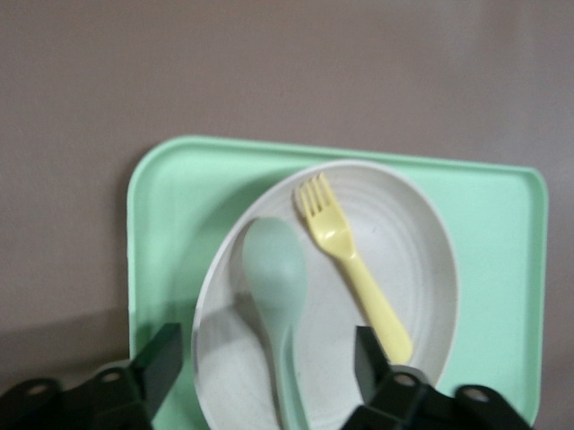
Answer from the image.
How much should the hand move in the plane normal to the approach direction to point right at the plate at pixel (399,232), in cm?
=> right by 8.8, up by 4.5
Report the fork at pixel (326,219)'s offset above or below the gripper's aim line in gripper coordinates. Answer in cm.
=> up by 5.7
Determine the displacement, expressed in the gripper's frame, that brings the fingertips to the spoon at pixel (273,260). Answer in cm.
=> right by 0.2, up by 3.7, forward by 3.1
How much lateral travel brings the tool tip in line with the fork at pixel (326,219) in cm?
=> right by 3.3
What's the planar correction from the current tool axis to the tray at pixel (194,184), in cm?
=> left by 4.3, up by 7.9
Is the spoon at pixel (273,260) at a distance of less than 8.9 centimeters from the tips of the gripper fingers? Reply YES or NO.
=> YES.
